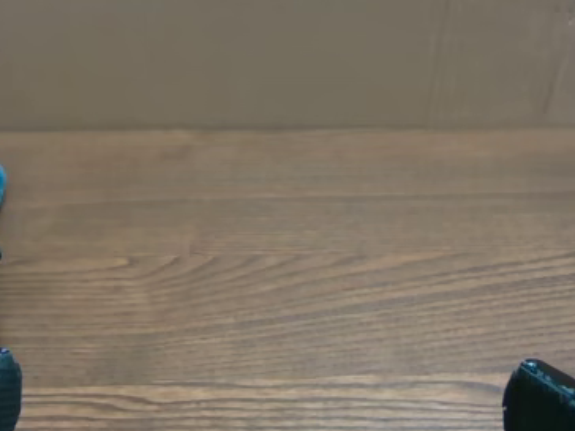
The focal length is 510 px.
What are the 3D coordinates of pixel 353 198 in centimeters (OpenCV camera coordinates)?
(6.1, -1.6, 48.1)

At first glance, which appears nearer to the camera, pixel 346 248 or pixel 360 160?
pixel 346 248

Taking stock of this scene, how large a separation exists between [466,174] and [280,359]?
0.311 metres

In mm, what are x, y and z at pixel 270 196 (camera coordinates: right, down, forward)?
(-16, -18, 480)

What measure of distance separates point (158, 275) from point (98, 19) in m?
0.319

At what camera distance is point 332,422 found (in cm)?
28.0

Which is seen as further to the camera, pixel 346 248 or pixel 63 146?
pixel 63 146

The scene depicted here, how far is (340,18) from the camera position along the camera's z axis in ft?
1.813

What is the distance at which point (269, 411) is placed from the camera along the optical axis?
284 mm

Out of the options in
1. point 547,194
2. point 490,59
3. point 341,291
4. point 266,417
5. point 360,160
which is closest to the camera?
point 266,417

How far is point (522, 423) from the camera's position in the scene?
9.4cm

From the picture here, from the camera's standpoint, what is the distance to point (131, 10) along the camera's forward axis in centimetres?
53.3

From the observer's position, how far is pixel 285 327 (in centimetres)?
33.9

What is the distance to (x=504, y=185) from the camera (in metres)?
0.510

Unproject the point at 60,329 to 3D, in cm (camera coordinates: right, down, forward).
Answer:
(-14.7, 7.4, 32.9)

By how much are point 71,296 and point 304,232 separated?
0.186 m

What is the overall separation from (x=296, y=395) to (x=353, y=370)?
39mm

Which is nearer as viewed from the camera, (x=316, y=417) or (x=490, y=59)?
(x=316, y=417)

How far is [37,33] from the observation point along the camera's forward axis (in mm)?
540

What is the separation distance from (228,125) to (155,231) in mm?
227

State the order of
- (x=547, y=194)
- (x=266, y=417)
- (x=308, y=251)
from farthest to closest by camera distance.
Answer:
1. (x=547, y=194)
2. (x=308, y=251)
3. (x=266, y=417)

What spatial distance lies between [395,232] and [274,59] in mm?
258

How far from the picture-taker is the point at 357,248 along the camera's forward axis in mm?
416
